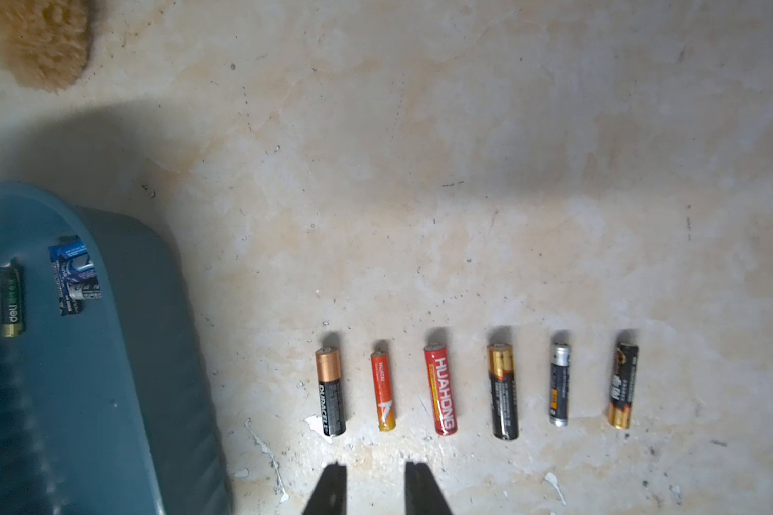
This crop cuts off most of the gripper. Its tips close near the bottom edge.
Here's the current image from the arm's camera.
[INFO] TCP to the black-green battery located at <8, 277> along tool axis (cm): 14.2
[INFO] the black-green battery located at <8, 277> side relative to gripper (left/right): left
